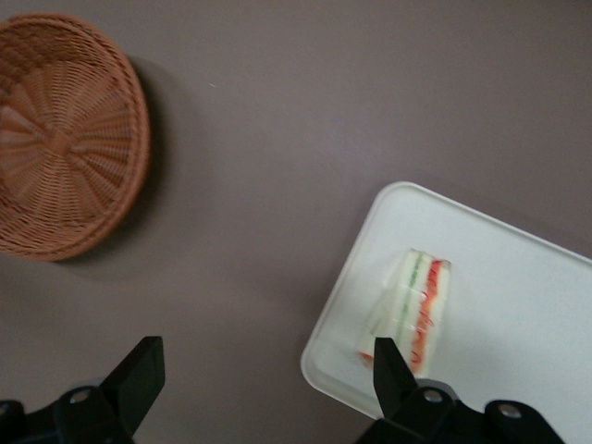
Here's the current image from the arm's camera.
The 3D distance between pixel x=93, y=401 and the sandwich at pixel x=416, y=310 comes to 316 mm.
Along the camera's viewing axis, pixel x=370, y=221 is 416 mm out.
As the crow flies, pixel x=370, y=221 to pixel x=427, y=204 is 67 mm.
The camera sees pixel x=38, y=393 at a depth of 505 mm.
The camera's distance to pixel x=207, y=126 is greater than its distance to pixel x=93, y=401 by 344 mm.
The range offset of pixel x=323, y=196 beyond the sandwich at pixel x=416, y=310 is 66 mm.
